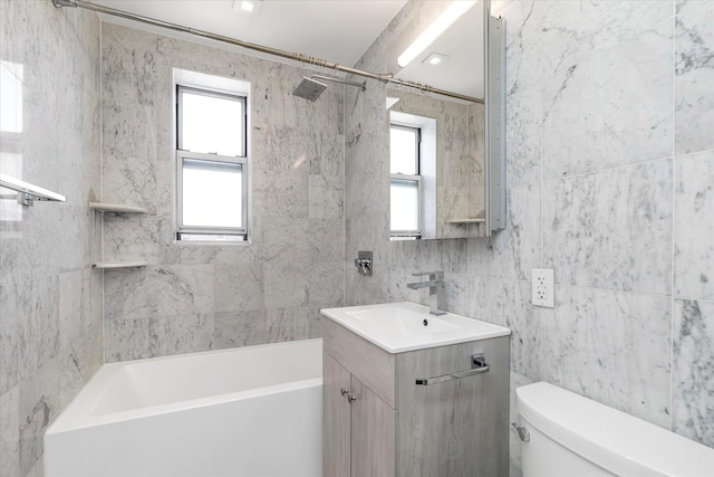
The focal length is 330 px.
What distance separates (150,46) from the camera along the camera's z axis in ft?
7.00

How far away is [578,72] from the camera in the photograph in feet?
3.29

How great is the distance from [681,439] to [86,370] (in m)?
2.38

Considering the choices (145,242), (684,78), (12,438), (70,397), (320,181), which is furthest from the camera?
(320,181)

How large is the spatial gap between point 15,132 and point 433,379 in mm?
1565

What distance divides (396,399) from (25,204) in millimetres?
1409

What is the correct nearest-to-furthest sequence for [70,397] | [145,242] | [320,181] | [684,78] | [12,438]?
1. [684,78]
2. [12,438]
3. [70,397]
4. [145,242]
5. [320,181]

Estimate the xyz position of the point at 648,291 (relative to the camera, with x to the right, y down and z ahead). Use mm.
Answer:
(734, 132, 833)

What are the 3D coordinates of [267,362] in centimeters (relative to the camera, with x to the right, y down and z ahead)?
(-64, 88, 236)

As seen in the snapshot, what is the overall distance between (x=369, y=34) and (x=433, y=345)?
6.68 ft

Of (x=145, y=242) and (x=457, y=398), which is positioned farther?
(x=145, y=242)

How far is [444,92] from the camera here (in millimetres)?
1488

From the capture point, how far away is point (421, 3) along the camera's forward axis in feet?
5.83

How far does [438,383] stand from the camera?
1069mm

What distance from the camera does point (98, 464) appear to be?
1316 mm

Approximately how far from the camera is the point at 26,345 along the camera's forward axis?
3.74ft

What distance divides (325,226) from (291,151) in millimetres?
627

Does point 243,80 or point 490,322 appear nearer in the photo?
point 490,322

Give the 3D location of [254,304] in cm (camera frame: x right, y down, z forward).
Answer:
(-74, 48, 241)

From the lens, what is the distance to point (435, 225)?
1.57m

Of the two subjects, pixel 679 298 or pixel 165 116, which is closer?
pixel 679 298

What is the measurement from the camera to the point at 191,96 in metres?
2.47

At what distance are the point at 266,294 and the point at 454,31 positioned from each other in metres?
1.98
